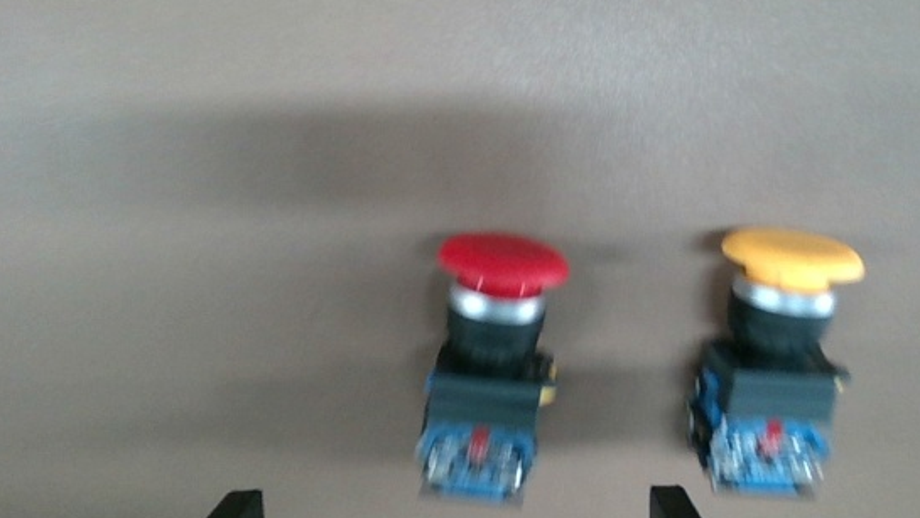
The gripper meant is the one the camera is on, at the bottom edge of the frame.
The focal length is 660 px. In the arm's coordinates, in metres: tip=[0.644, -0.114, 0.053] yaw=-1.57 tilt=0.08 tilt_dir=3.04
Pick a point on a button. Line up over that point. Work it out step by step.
Button: at (497, 360)
Spot straight below the gripper: (463, 437)
Gap right in the image: about 0.011 m
Gap up in the image: about 0.024 m
Image right, in the arm's axes = (cos(yaw), sin(yaw)) = (cos(-1.57), sin(-1.57)) = (0.001, -1.000)
Image up, in the arm's axes = (-sin(yaw), cos(yaw)) = (1.000, 0.001)
Move = gap right * image right + gap up * image up = 0.011 * (0.001, -1.000) + 0.024 * (1.000, 0.001) = (0.024, -0.011) m
Goal = tip + move = (0.644, -0.114) + (0.024, -0.011) = (0.668, -0.125) m
Length of the move = sqrt(0.024^2 + (-0.011)^2) = 0.026 m
Lined up to begin with (within 0.02 m)? 0.026 >= 0.02, so no
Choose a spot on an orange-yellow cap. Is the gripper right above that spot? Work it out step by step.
Orange-yellow cap: at (792, 259)
Spot straight below the gripper: (463, 437)
Gap right in the image: about 0.094 m
Gap up in the image: about 0.054 m
Image right, in the arm's axes = (cos(yaw), sin(yaw)) = (cos(-1.57), sin(-1.57)) = (0.001, -1.000)
Image up, in the arm's axes = (-sin(yaw), cos(yaw)) = (1.000, 0.001)
Move = gap right * image right + gap up * image up = 0.094 * (0.001, -1.000) + 0.054 * (1.000, 0.001) = (0.054, -0.094) m
Goal = tip + move = (0.644, -0.114) + (0.054, -0.094) = (0.698, -0.208) m
Length of the move = sqrt(0.054^2 + (-0.094)^2) = 0.108 m
Lined up (within 0.02 m)? 0.108 >= 0.02, so no
